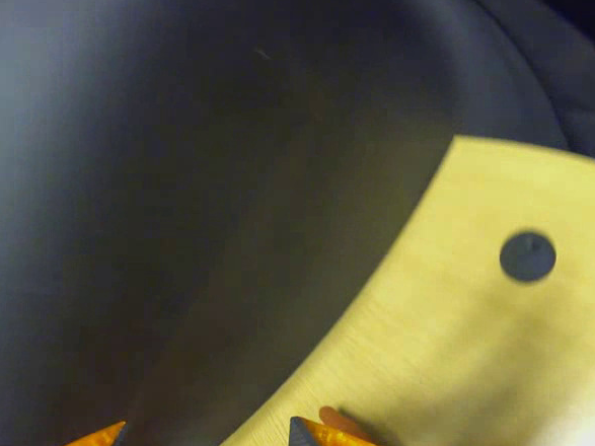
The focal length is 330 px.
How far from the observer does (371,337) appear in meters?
0.315

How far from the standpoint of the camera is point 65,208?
15.0cm

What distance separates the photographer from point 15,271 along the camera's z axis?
0.136 meters

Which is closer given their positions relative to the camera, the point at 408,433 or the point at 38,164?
the point at 38,164

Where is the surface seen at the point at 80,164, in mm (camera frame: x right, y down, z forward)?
(-115, -43, 150)

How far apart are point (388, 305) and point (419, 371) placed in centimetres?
9.1

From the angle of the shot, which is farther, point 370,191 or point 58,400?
point 370,191

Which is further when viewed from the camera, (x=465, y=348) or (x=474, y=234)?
(x=474, y=234)

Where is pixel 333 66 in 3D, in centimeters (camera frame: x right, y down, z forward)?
(3.8, -14.3, 23.7)

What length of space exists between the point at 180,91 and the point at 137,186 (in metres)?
0.071

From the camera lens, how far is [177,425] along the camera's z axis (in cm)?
25.1

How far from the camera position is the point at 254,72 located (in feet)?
0.654

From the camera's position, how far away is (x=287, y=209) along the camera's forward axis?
0.248 metres

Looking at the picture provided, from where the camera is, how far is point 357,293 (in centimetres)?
35.9

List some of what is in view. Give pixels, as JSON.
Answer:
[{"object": "table", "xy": [523, 370]}]

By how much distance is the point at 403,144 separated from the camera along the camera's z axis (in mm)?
317

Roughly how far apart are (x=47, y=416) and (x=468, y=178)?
1.690 ft

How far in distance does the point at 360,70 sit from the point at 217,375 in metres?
0.334
